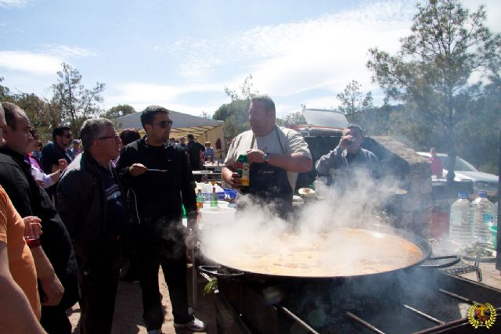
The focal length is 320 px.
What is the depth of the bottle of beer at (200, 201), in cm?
495.3
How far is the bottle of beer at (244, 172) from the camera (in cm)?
297.9
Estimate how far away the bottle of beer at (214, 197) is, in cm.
462.1
